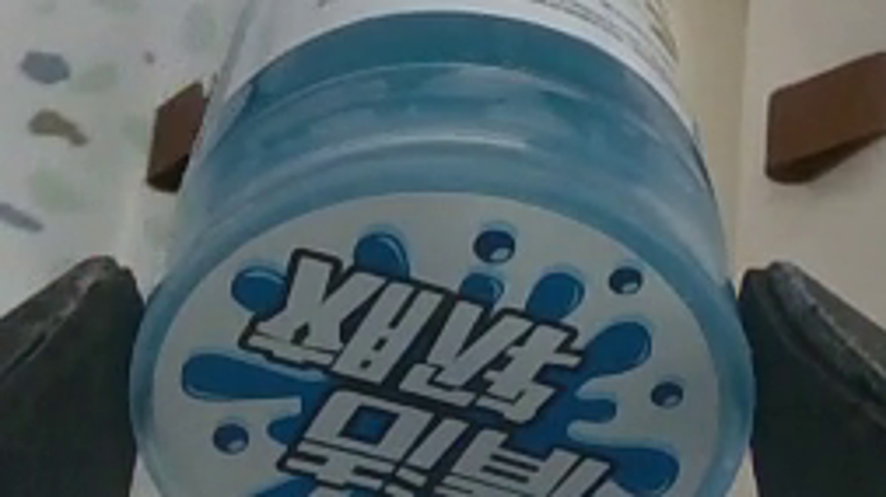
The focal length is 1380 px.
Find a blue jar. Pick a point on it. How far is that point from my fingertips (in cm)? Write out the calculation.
Where the fingertips would meet: at (442, 299), depth ≈ 14.9 cm
Blue jar: at (446, 372), depth ≈ 12.6 cm
Ahead = object depth - fingertip depth = 12.6 - 14.9 = -2.3 cm
Right of the fingertips ≈ 0.1 cm
Down from the fingertips ≈ 0.4 cm
Distance = √(ahead² + right² + down²) = √((-2.3)² + 0.1² + 0.4²) = 2.3 cm
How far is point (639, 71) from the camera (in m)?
0.141
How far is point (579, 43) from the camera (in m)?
0.138
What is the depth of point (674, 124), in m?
0.140
